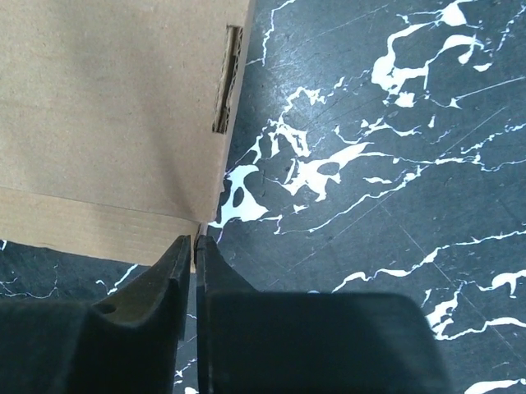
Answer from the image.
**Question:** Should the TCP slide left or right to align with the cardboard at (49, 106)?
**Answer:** Left

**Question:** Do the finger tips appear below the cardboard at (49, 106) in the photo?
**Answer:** Yes

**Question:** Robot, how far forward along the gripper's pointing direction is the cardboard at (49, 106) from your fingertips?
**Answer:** Around 0.009 m

